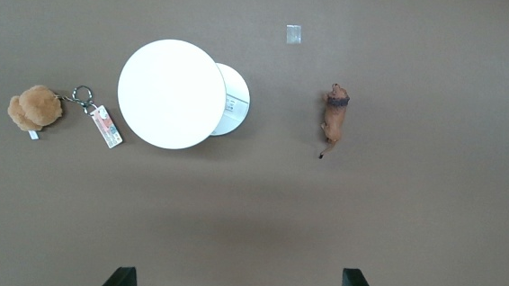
What is the Euclidean distance between the tan plush toy @ (36, 108) and the disc @ (172, 94)?
31.3 centimeters
Which of the disc or the tan plush toy is the shorter distance from the camera?
the disc
Does the width of the disc exceed 7 centimeters?
yes
